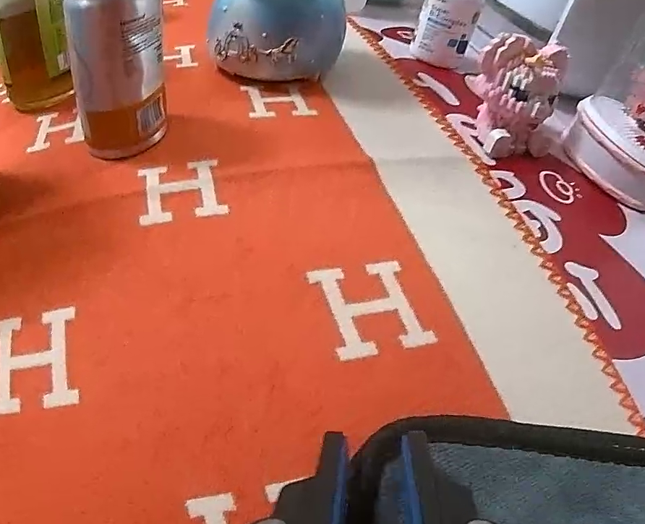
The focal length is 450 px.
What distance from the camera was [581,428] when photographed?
0.506ft

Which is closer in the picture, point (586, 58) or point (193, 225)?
point (193, 225)

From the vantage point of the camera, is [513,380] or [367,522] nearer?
[367,522]

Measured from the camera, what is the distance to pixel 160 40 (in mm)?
209

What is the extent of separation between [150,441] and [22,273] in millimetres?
109

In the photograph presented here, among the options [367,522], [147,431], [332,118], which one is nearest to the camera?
[367,522]

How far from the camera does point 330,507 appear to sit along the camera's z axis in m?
0.078

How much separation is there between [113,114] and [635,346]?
0.313 metres

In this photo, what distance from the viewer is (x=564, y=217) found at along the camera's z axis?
0.260 meters

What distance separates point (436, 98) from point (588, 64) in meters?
0.163

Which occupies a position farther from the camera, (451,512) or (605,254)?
(605,254)

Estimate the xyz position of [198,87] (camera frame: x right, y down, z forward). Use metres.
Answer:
(-0.089, -0.127, 0.293)

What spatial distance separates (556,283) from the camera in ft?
0.710

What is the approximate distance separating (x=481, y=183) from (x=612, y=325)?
0.380ft

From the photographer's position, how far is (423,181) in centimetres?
25.3

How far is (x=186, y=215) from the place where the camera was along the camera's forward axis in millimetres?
211

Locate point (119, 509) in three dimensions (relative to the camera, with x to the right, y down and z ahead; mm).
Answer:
(-72, 80, 123)

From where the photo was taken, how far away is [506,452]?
14.1 centimetres

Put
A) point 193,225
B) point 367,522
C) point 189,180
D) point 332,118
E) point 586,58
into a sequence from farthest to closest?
1. point 586,58
2. point 332,118
3. point 189,180
4. point 193,225
5. point 367,522

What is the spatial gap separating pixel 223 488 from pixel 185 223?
0.124 metres

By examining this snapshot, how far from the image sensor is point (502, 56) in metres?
0.249

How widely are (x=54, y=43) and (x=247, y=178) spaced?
0.598ft

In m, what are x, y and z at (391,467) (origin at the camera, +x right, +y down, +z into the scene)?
(0.022, 0.068, 0.134)
